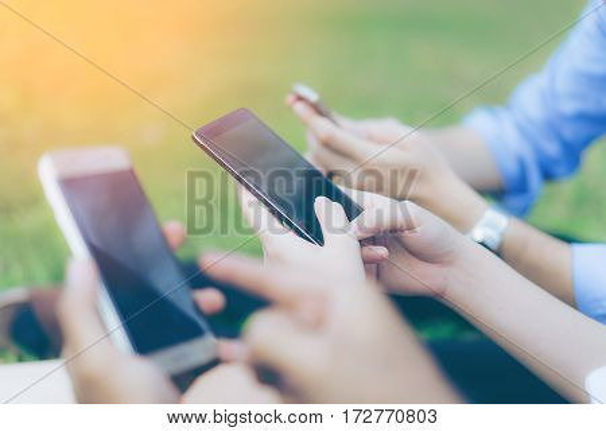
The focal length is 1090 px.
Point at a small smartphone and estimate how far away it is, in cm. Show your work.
Pixel: (127, 260)
Edge pixels: (68, 150), (191, 379)
Size in pixels = √((191 − 68)² + (379 − 150)²) = 260 px
True size ≈ 13.5 cm
Distance from the camera = focal length × true size / size in pixels = 1090 × 13.5 / 260 = 56.6 cm
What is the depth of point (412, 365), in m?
0.510
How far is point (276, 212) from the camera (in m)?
0.543
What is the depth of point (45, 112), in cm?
61.7
